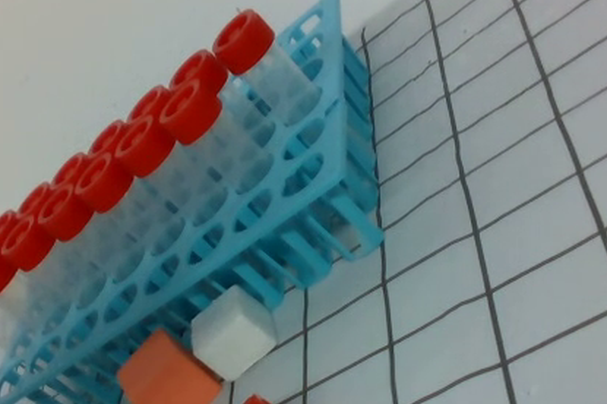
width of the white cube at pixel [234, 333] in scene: 4.2 cm.
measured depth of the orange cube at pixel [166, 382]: 44.8 cm.
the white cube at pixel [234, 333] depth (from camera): 43.9 cm.
